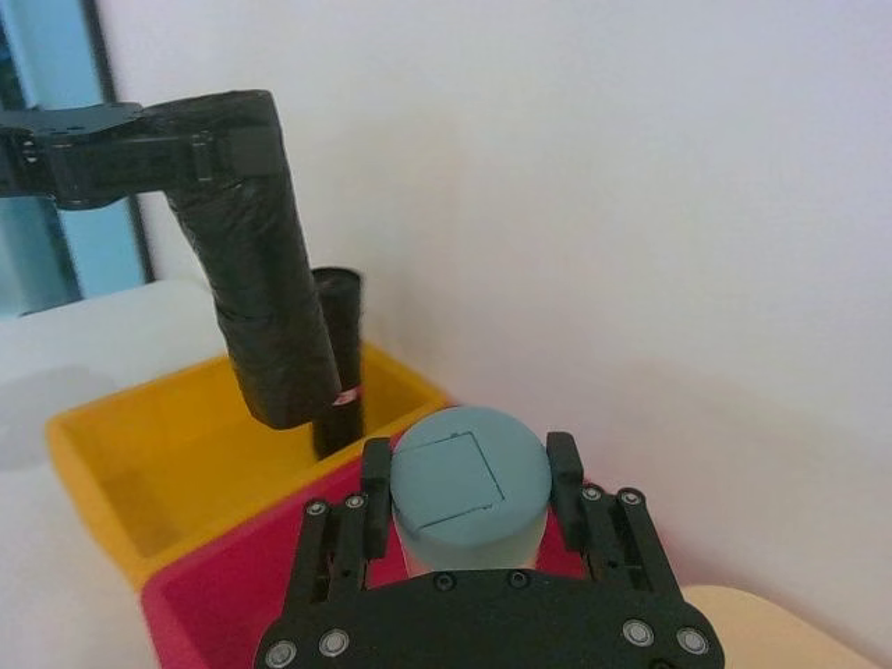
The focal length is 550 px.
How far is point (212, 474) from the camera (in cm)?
43.9
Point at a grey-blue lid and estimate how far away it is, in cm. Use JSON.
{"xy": [467, 481], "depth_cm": 15.7}
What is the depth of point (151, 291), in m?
0.697
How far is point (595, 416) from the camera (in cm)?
35.1
